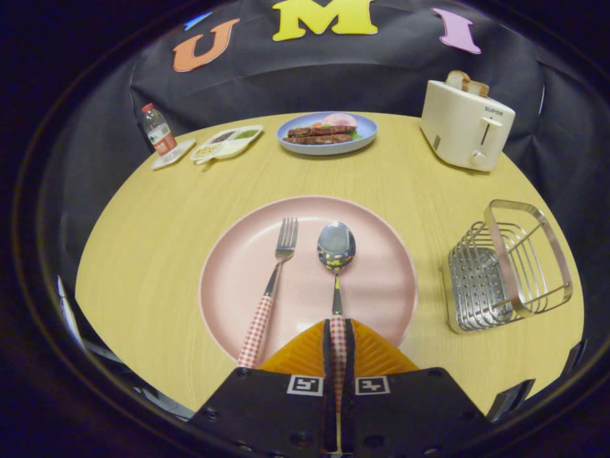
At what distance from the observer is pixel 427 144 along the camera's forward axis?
1.106ft

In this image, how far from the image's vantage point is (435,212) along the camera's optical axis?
0.224 meters

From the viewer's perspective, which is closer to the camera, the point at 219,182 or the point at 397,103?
the point at 219,182

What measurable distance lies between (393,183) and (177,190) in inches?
15.19

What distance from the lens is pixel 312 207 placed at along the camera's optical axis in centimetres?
22.6

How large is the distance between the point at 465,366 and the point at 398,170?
0.318 m

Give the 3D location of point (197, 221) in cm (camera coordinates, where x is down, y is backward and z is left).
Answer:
(-1.3, -27.0, 15.8)

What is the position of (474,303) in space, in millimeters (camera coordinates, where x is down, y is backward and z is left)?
(79, -126, -150)

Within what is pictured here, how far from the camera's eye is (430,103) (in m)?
0.279

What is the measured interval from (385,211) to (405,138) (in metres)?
0.259

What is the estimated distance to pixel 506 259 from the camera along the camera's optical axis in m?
0.071

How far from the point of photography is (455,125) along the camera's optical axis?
0.214m

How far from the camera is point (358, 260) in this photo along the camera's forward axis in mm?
188

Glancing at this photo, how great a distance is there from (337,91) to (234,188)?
0.542 meters

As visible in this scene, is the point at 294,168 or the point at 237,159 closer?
the point at 294,168

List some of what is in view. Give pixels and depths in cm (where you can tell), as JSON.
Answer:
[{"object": "wire cutlery holder", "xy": [505, 268]}, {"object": "pink plate", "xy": [372, 280], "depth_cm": 17.2}, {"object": "small water bottle", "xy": [159, 130]}, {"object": "fork", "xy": [271, 287], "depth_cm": 17.0}, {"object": "cream toaster", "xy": [465, 124], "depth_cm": 19.7}, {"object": "white divided dish", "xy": [227, 142], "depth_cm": 39.9}]

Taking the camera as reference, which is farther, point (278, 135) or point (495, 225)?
point (278, 135)

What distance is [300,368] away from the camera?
7.8cm
